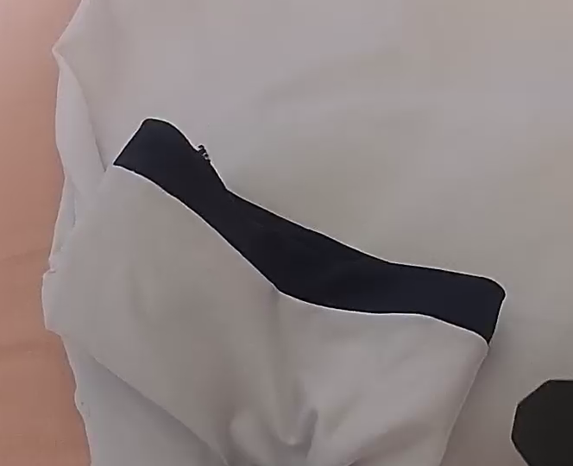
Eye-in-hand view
Can you tell how far the point at <418, 297> is from the camera? In inches, please.
From the lens, the point at <418, 297> is about 5.3 inches away.
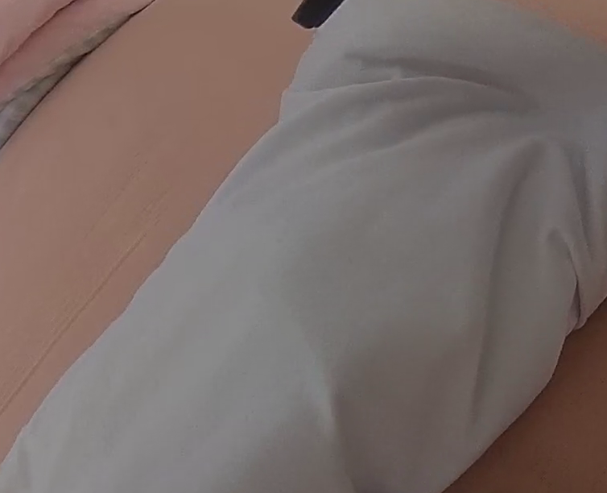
Can you tell how far the point at <334, 372> is from the camera? In inches, please.
From the lens, the point at <334, 372> is about 4.3 inches away.
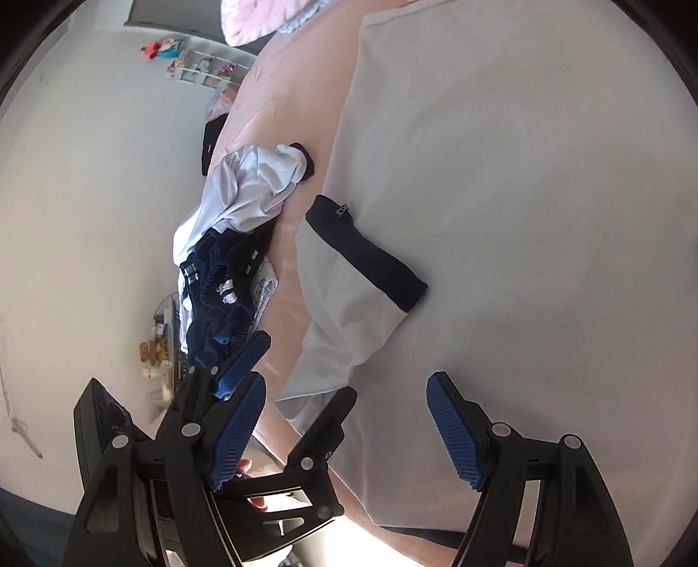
Can you tell how far the point at <384, 329> is from the camera? In inches, please.
From the lens, the point at <384, 329> is about 5.7 inches away.
